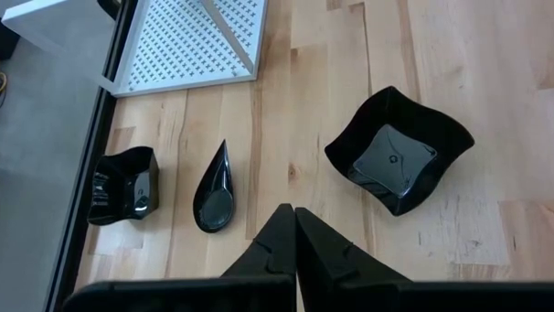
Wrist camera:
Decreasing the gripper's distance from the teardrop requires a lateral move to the left.
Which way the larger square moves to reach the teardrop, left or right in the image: left.
